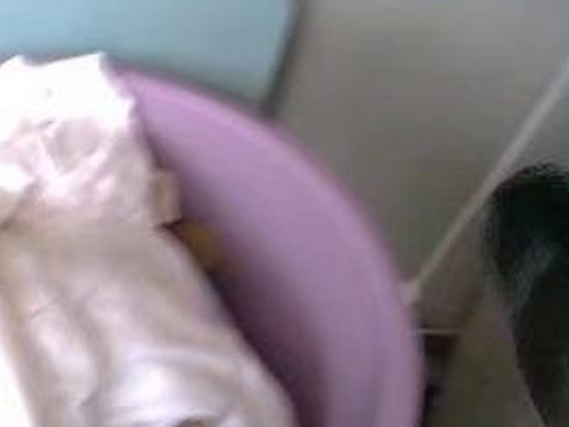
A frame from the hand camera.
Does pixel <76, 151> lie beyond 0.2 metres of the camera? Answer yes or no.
yes

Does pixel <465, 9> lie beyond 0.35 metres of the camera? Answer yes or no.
yes

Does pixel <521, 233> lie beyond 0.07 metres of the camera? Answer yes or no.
yes

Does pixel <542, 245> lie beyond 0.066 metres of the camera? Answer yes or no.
yes

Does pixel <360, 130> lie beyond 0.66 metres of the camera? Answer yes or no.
yes

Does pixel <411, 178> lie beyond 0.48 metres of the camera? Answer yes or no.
yes

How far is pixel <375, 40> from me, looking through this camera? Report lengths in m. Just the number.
0.902

